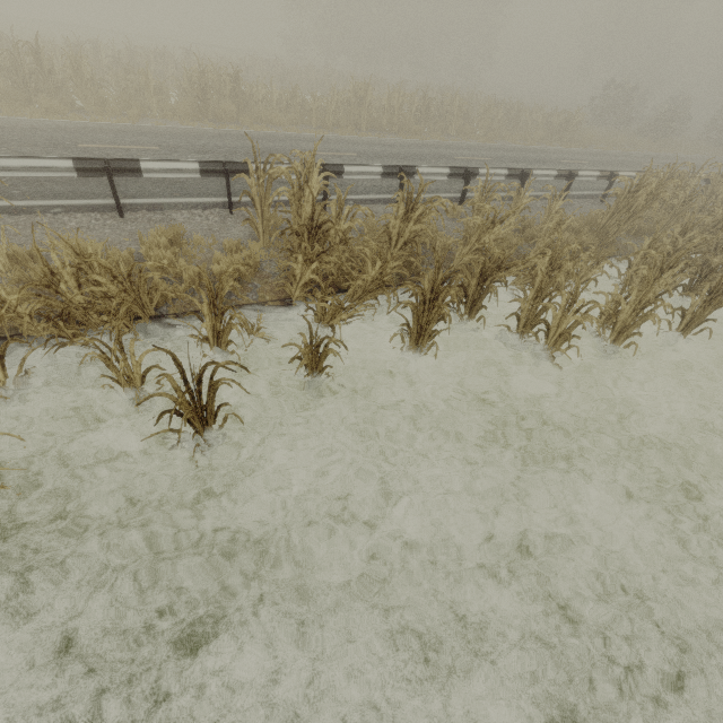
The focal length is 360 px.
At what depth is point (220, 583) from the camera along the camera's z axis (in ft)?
10.7

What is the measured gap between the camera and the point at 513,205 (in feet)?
27.3

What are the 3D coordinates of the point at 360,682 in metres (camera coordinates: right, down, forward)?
(0.00, 2.55, 2.87)

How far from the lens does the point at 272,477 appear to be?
4.10 metres

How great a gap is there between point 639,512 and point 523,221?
21.4ft

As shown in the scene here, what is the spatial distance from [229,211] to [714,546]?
362 inches

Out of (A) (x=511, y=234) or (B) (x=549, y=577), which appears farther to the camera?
(A) (x=511, y=234)

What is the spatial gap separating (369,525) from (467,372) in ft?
10.1

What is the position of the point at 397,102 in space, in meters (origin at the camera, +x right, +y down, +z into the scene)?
(1.69, -12.28, 17.12)

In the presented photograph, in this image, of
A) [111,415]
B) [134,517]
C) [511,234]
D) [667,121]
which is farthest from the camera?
[667,121]

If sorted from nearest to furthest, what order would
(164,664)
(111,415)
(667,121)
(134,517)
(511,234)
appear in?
(164,664) < (134,517) < (111,415) < (511,234) < (667,121)

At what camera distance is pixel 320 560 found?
351 cm

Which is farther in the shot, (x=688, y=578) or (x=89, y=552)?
(x=688, y=578)

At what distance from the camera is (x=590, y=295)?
27.9 ft

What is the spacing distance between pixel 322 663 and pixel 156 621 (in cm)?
142

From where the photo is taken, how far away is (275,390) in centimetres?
511

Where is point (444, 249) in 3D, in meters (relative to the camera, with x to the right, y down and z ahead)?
(1.70, -2.30, 7.39)

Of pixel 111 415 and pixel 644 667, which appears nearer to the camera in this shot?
pixel 644 667

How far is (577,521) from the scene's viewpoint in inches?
164

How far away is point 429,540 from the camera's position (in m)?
3.79

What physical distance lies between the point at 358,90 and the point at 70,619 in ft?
65.7

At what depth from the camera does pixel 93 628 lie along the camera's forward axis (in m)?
2.92

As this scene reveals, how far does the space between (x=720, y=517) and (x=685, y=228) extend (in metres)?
6.58
